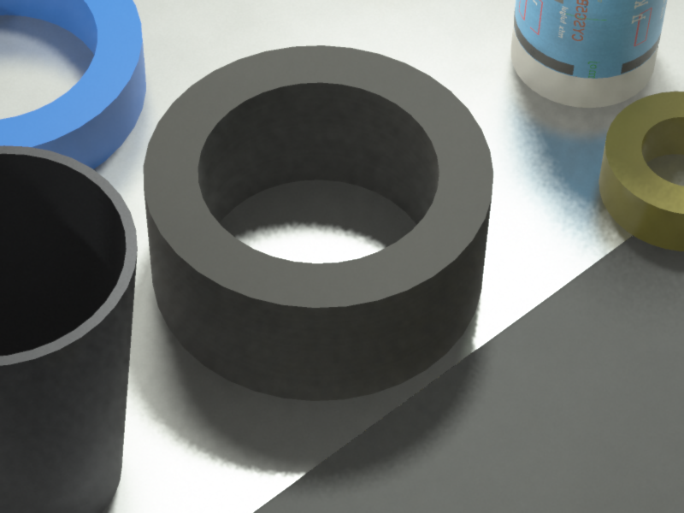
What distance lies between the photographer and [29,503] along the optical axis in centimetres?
58.3

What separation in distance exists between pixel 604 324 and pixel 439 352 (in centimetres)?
5.7

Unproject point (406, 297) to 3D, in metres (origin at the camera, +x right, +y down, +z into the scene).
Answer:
(0.019, 0.012, 0.610)

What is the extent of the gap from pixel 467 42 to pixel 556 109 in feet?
0.148

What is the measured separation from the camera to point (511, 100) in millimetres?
724

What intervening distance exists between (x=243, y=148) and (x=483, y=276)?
0.297 ft

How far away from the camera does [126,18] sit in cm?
71.4

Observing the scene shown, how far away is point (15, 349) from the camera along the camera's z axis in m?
0.618

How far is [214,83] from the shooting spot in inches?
26.03

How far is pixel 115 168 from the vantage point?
2.300 ft

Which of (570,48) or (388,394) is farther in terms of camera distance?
(570,48)

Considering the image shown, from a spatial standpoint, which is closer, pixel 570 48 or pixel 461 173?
pixel 461 173

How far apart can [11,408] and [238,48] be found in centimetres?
23.9

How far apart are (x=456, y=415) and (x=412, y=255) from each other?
5.7 cm

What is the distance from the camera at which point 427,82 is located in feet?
2.174

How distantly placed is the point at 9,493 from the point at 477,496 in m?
0.142

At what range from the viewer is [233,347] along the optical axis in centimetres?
62.9

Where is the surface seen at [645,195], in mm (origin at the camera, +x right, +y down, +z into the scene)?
(101, -20, 672)

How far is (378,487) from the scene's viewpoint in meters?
0.620

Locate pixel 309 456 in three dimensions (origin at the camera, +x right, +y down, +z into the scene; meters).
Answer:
(-0.010, 0.062, 0.627)

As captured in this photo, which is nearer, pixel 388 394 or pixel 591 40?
pixel 388 394
